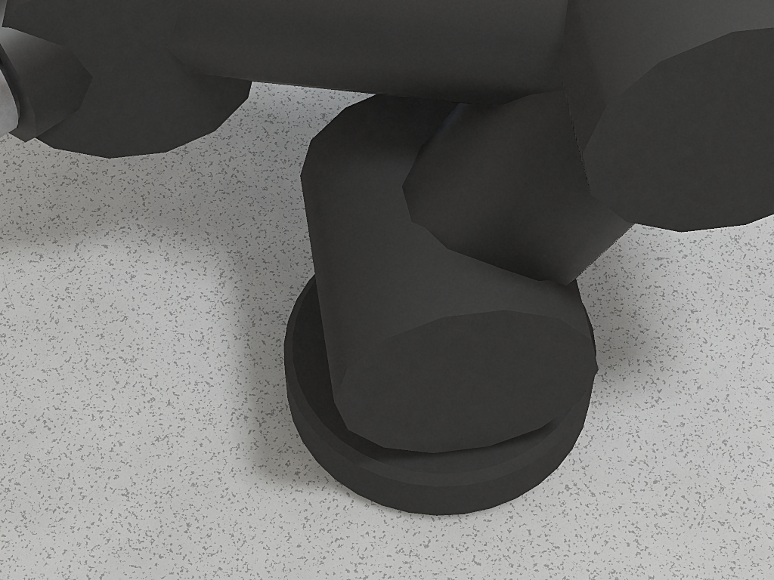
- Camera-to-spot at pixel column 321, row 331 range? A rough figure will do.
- 76 cm
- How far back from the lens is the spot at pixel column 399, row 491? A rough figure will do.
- 73 cm
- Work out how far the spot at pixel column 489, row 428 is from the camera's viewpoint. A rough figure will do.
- 71 cm
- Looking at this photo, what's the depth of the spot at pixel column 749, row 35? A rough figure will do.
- 52 cm
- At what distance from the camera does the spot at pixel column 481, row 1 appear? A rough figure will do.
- 59 cm
